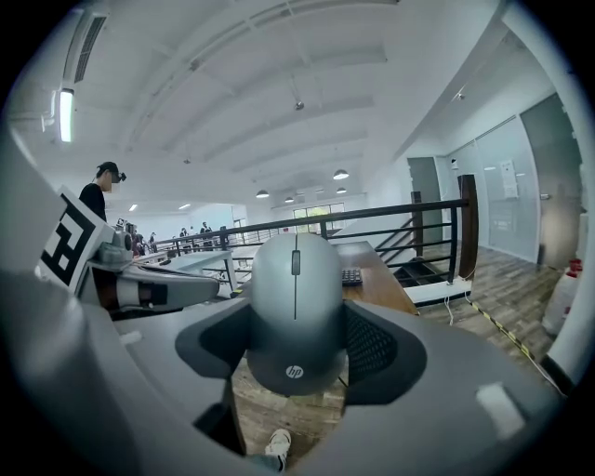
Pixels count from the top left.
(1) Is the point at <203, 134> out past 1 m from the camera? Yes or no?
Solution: yes
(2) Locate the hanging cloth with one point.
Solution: no hanging cloth in this image
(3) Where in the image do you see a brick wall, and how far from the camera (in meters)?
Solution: not in the image
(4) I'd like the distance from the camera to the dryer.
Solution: not visible
